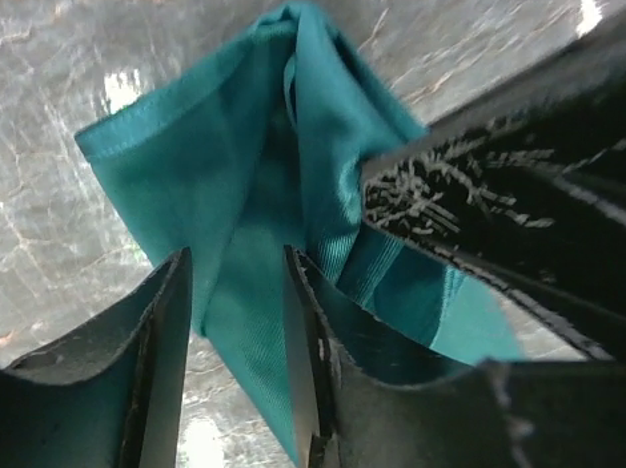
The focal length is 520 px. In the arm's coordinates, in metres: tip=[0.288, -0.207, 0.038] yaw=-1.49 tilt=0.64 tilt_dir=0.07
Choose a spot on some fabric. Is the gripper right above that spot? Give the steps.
Fabric: at (229, 165)
Going straight down, the gripper lands at: (236, 244)
Error right in the image ~ -0.002 m
Error up in the image ~ 0.026 m
Image right, in the arm's axes = (cos(yaw), sin(yaw)) = (cos(-1.49), sin(-1.49)) = (0.081, -0.997)
Image up, in the arm's axes = (-sin(yaw), cos(yaw)) = (0.997, 0.081)
Move = error right * image right + error up * image up = -0.002 * (0.081, -0.997) + 0.026 * (0.997, 0.081) = (0.026, 0.004) m
Target = tip + move = (0.288, -0.207) + (0.026, 0.004) = (0.314, -0.203) m
Distance to move = sqrt(0.026**2 + 0.004**2) = 0.026 m
Lined up (within 0.02 m)? 0.026 >= 0.02, so no
